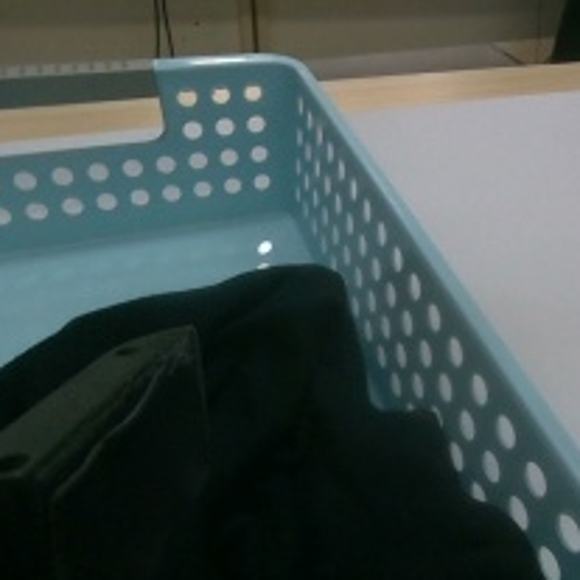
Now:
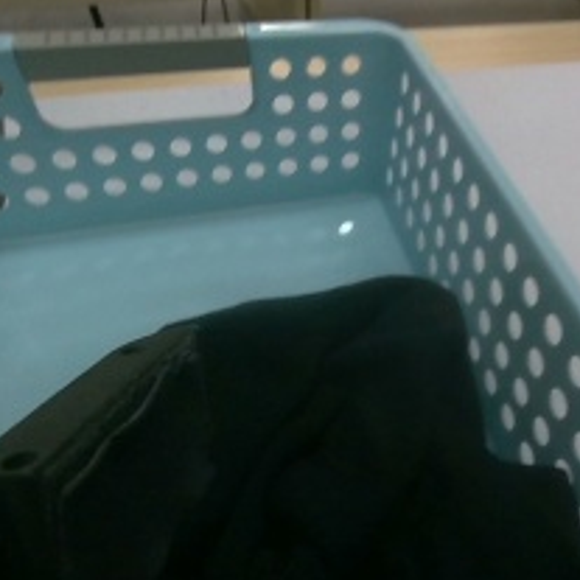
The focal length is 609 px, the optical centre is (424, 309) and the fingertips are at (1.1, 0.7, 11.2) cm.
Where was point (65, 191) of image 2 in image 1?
out of view
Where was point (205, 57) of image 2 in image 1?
[116, 88]
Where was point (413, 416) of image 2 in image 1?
[296, 374]
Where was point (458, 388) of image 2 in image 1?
[342, 353]
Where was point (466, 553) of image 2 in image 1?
[340, 483]
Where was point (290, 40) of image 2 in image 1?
[193, 71]
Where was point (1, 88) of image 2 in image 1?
out of view
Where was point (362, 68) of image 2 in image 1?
[264, 95]
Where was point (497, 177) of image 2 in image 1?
[383, 188]
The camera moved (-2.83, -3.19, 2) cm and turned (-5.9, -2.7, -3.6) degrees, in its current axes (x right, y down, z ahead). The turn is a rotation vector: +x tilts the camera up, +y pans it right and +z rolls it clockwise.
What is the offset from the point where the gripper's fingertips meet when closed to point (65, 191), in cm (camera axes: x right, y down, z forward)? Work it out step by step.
In image 1: out of view, so can't triangulate
Depth ~ 25.0 cm
Right of the camera ~ -14.9 cm
Down from the camera ~ -4.9 cm
Offset = (right, down, depth) - fingertips = (-14.9, -4.9, 25.0) - (1.1, 0.7, 11.2) = (-16.0, -5.6, 13.8) cm
Between the fingers? no
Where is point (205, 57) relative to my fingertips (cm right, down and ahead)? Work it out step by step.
In image 1: (116, 88)
Lens distortion: small
With the camera's turn undone = (116, 88) rotated by (5.9, 2.7, 3.6) degrees = (155, 1)
Disparity in y = 1 - 57 = -56 px
Pixels from centre = 1 - 309 = -308 px
Depth = (focal length * move down - pixels from centre * move ahead) / disparity = (609 * (-3.19) - (-308) * 2) / (-56) = (-1942.71 - (-616)) / (-56) = -1326.71 / (-56) = 23.7 cm
Right of the camera ~ -8.6 cm
Down from the camera ~ -9.9 cm
Offset = (right, down, depth) - fingertips = (-8.6, -9.9, 23.7) - (1.1, 0.7, 11.2) = (-9.7, -10.6, 12.5) cm
Between the fingers? no
